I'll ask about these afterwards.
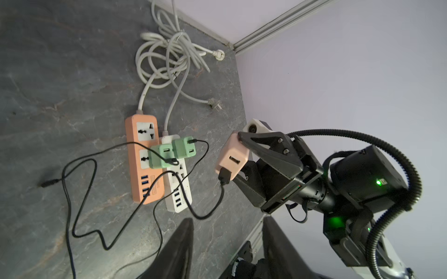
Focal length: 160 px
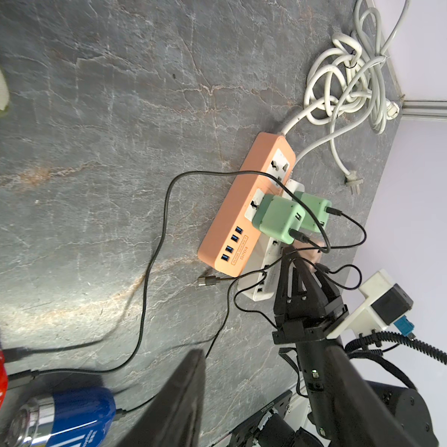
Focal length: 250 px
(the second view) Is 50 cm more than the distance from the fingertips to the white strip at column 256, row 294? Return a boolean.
True
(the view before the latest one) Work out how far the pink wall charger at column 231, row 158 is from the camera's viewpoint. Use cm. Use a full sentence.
The distance between the camera and the pink wall charger at column 231, row 158 comes out to 16.8 cm.
